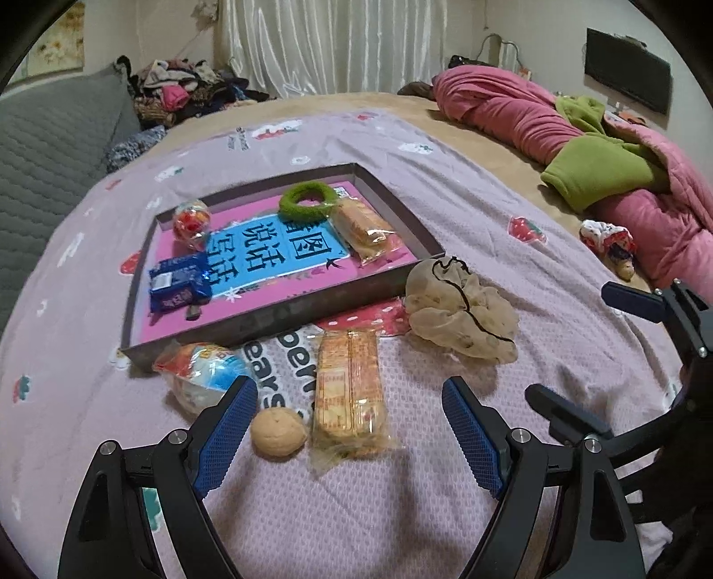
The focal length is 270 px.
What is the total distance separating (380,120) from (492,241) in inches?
21.88

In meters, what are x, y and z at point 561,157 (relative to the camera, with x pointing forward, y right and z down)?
(0.382, 0.430, -0.304)

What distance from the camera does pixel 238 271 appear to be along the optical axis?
0.863ft

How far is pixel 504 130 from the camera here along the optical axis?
59.0cm

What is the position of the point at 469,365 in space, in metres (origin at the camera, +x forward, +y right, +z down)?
(0.189, 0.086, 0.045)

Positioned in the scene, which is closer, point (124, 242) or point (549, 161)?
point (124, 242)

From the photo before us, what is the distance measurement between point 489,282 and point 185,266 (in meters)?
0.301

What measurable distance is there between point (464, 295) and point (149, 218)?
452mm

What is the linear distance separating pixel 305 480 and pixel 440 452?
0.085 m

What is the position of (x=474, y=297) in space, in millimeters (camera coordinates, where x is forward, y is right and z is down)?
(179, 85, -6)

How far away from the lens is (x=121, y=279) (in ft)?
0.852

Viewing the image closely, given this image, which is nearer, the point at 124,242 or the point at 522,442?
the point at 522,442

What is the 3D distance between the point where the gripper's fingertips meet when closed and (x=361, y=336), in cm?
6.0

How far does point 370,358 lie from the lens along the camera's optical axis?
0.175 meters

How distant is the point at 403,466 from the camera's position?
0.473 feet

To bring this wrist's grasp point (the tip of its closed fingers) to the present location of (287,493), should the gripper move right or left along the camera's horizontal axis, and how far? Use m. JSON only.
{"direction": "left", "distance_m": 0.039}

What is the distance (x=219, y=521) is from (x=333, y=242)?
10.90 inches

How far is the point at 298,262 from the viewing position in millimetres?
271

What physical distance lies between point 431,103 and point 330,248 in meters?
1.306

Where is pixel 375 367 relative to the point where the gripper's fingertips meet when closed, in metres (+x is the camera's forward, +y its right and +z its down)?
(0.040, 0.015, 0.004)

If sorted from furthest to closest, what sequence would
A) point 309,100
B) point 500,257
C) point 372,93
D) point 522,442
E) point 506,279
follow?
1. point 372,93
2. point 309,100
3. point 500,257
4. point 506,279
5. point 522,442

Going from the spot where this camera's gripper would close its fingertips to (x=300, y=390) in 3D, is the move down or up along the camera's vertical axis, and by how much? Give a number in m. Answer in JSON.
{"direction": "down", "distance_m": 0.025}

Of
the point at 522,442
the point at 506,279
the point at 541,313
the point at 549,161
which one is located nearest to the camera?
the point at 522,442

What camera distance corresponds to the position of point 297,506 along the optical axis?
0.131 metres

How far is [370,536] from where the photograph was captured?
0.116 meters

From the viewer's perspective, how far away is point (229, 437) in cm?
8.5
